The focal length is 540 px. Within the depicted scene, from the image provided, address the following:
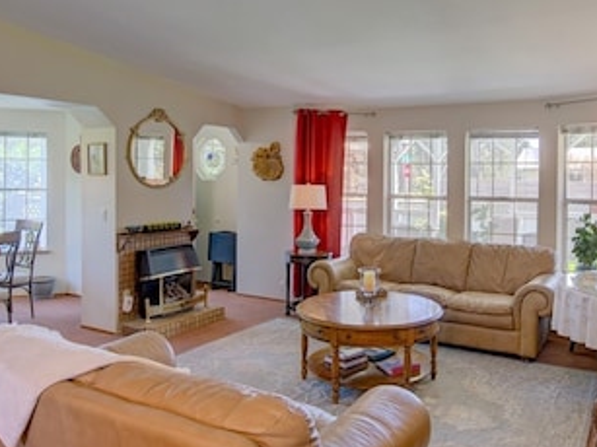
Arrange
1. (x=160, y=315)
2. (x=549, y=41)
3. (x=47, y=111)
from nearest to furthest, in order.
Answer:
(x=549, y=41), (x=160, y=315), (x=47, y=111)

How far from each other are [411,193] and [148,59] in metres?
2.85

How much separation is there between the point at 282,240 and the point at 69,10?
130 inches

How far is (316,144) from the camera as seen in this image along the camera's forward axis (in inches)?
230

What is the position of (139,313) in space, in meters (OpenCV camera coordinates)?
(-1.42, 0.80, 5.23)

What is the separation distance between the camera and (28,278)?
5.72 m

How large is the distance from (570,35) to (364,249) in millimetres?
2824

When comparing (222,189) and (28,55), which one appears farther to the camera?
(222,189)

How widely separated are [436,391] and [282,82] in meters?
3.00

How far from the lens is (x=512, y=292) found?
14.9ft

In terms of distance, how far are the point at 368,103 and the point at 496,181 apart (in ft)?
5.09

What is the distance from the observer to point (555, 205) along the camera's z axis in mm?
4737

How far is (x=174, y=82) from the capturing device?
5.36 m

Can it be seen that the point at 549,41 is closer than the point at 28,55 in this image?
Yes

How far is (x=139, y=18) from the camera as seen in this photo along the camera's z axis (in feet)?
12.2

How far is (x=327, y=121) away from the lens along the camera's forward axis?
575 cm

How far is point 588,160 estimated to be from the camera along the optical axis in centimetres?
455

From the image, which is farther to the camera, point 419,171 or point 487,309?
point 419,171

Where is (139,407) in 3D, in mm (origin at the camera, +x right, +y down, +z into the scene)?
(-419, 487, 1568)

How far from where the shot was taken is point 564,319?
11.9 feet

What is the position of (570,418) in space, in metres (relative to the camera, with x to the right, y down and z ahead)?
(1.61, 1.14, 3.16)

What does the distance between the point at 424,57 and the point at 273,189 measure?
9.29ft

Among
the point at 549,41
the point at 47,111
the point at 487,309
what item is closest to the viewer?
the point at 549,41
